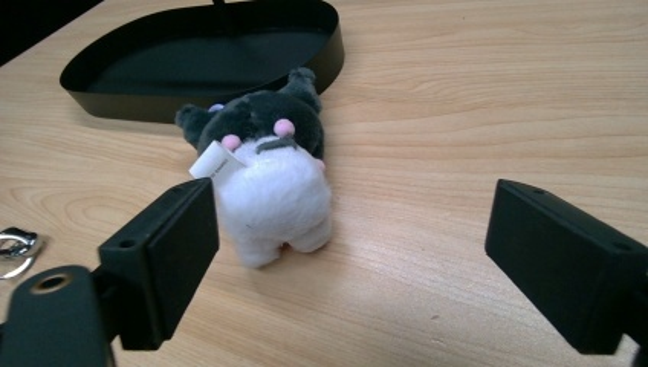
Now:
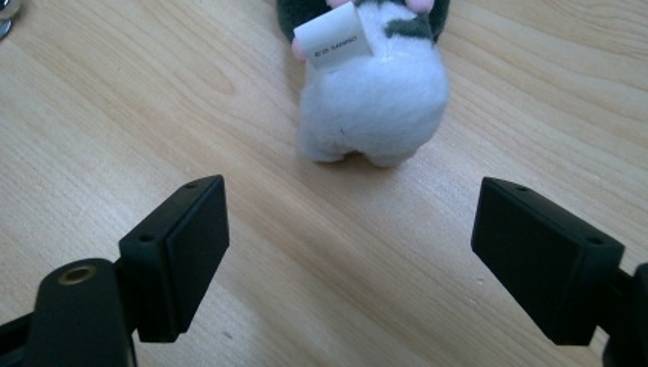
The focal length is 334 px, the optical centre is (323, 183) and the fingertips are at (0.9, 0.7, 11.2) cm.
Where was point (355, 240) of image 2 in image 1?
[308, 324]
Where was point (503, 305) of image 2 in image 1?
[469, 333]
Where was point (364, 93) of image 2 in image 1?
[247, 191]
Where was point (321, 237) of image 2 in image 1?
[278, 332]
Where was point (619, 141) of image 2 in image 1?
[503, 161]
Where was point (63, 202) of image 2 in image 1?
out of view
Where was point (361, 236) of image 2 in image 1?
[312, 317]
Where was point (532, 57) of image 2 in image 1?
[409, 135]
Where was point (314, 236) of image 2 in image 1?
[271, 333]
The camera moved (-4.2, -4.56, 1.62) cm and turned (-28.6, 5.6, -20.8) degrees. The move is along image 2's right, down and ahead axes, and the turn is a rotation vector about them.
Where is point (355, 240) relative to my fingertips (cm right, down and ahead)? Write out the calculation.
Match in image 1: (308, 324)
Lens distortion: small
Corrected for the turn = (308, 324) rotated by (28.6, -5.6, 20.8) degrees = (260, 134)
Parallax in y = 134 - 240 = -106 px
Pixels from centre = 134 - 183 = -49 px
Depth = (focal length × move down - pixels from centre × move ahead) / parallax = (334 × (-4.56) - (-49) × 1.62) / (-106) = (-1523.04 - (-79.38)) / (-106) = -1443.66 / (-106) = 13.6 cm
Right of the camera = (x - centre x) × depth / focal length = (355 - 323) × 13.6 / 334 = 1.3 cm
Down from the camera = (y - centre y) × depth / focal length = (240 - 183) × 13.6 / 334 = 2.3 cm
Offset = (right, down, depth) - fingertips = (1.3, 2.3, 13.6) - (0.9, 0.7, 11.2) = (0.4, 1.6, 2.4) cm
Between the fingers? no
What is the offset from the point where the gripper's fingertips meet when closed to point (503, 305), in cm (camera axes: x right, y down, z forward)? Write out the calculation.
Match in image 1: (469, 333)
Lens distortion: small
Corrected for the turn = (469, 333) rotated by (28.6, -5.6, 20.8) degrees = (392, 189)
Parallax in y = 189 - 305 = -116 px
Pixels from centre = 189 - 183 = 6 px
Depth = (focal length × move down - pixels from centre × move ahead) / parallax = (334 × (-4.56) - 6 × 1.62) / (-116) = (-1523.04 - 9.72) / (-116) = -1532.76 / (-116) = 13.2 cm
Right of the camera = (x - centre x) × depth / focal length = (503 - 323) × 13.2 / 334 = 7.1 cm
Down from the camera = (y - centre y) × depth / focal length = (305 - 183) × 13.2 / 334 = 4.8 cm
Offset = (right, down, depth) - fingertips = (7.1, 4.8, 13.2) - (0.9, 0.7, 11.2) = (6.2, 4.1, 2.0) cm
Between the fingers? no
